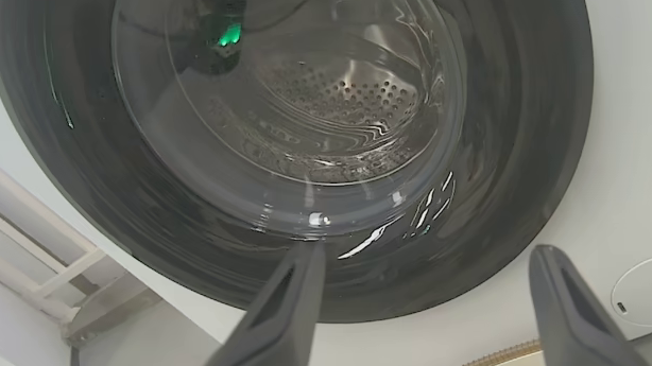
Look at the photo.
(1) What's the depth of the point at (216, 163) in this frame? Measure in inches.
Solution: Around 20.7 inches.
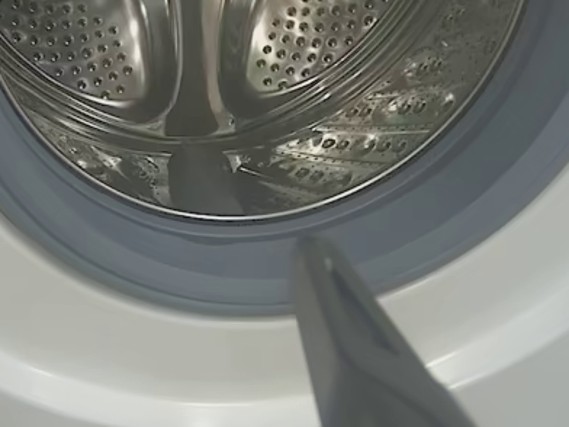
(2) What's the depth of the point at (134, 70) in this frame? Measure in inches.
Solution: Around 24.1 inches.
